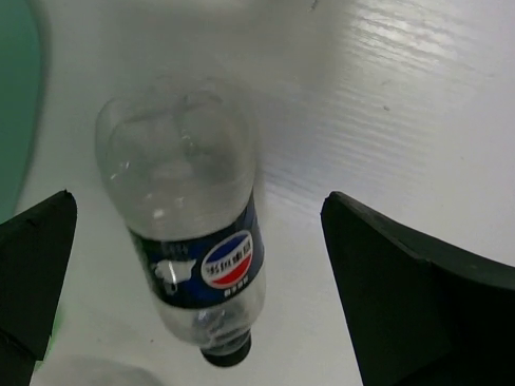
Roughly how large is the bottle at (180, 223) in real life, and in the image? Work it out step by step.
True size ≈ 12.4 cm
Opposite edges: (172, 79), (188, 342)
Apparent size = √((188 - 172)² + (342 - 79)²) = 263 px
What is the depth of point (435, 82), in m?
0.18
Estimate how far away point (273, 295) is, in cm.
23.8
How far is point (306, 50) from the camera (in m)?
0.18
